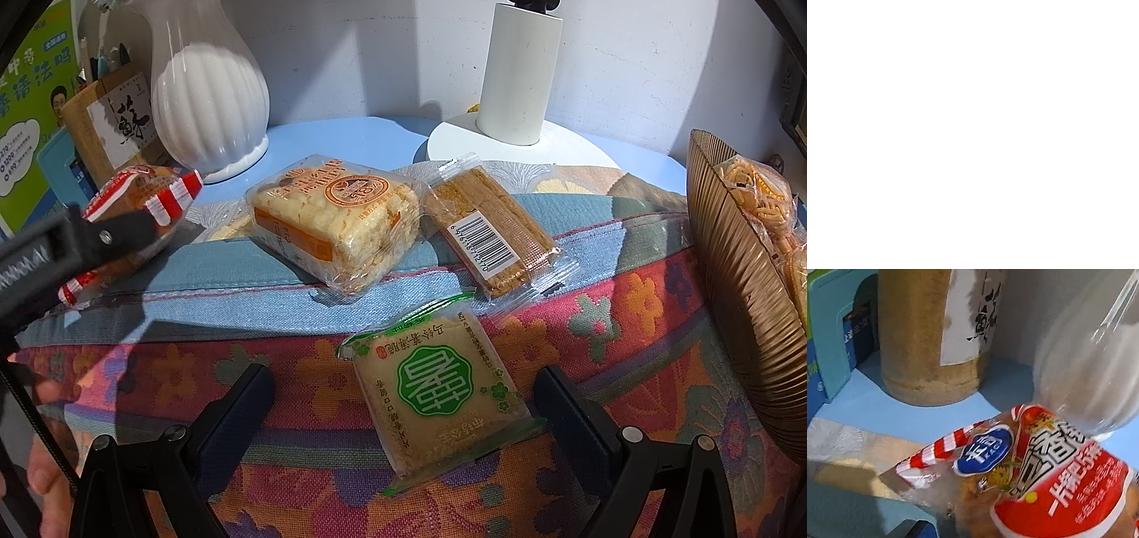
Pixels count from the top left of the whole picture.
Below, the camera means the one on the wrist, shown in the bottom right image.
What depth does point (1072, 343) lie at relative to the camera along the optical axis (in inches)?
5.25

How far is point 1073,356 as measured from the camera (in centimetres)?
13.4

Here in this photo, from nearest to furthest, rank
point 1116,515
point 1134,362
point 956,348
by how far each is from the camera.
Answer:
point 1116,515
point 1134,362
point 956,348

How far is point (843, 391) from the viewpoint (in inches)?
7.80

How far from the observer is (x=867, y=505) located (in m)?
0.123

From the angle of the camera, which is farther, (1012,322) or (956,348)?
(1012,322)

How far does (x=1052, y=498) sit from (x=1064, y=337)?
0.312ft

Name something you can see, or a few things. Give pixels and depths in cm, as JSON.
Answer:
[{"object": "red-and-white wrapped bread snack", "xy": [1038, 514], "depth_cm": 8.0}, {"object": "bamboo pen holder", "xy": [939, 321], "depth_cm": 14.7}]

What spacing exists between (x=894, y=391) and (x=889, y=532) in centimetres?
10.7

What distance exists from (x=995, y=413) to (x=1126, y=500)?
124 mm

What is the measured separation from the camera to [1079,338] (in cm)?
13.0

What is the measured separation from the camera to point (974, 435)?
130mm

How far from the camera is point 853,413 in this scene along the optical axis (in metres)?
0.180

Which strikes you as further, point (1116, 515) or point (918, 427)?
point (918, 427)

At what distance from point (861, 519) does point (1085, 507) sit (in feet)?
0.368

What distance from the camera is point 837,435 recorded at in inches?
6.28

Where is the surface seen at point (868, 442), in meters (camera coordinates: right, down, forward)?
(-0.071, 0.023, 0.159)

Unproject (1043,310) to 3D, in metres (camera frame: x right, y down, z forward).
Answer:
(0.057, -0.084, 0.208)
